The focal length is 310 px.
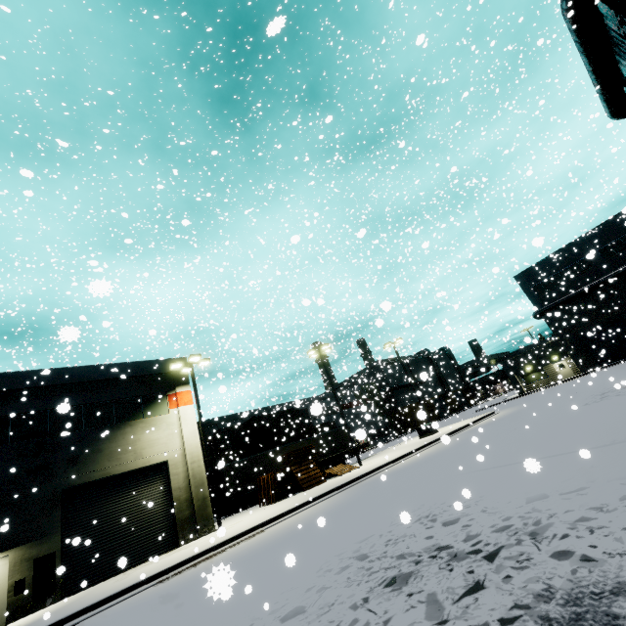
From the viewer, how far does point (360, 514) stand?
9.94 metres

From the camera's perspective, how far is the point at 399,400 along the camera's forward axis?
67.2 m

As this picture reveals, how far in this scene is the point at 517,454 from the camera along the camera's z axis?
10.0 metres

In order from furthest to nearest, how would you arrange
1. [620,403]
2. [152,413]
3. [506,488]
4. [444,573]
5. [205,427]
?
[205,427], [152,413], [620,403], [506,488], [444,573]

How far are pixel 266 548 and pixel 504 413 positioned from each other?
82.2 feet

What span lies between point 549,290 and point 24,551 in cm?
5459

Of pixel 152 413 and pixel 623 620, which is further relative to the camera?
pixel 152 413

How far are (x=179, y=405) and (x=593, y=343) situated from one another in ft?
156

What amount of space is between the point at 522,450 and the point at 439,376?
72883 mm

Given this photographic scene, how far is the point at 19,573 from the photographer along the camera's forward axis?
1359 cm

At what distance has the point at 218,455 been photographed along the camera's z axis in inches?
1232

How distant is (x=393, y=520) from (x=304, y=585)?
2.95 metres

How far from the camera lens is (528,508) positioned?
5598 millimetres

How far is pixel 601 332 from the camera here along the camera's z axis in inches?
1512

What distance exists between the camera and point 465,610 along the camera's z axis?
3473 millimetres

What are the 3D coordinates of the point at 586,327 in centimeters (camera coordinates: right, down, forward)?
(3426, 178, 3922)

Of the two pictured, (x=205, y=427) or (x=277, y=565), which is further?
(x=205, y=427)

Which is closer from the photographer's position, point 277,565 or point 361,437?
point 361,437

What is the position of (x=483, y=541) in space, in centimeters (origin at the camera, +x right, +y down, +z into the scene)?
(270, 361, 495)

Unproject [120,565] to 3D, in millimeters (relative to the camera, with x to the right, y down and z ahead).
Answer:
(-4164, 5478, 6781)

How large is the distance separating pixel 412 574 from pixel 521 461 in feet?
20.4

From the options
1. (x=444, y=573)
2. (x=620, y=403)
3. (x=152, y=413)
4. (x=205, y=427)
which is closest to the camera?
(x=444, y=573)

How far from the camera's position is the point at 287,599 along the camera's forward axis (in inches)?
219
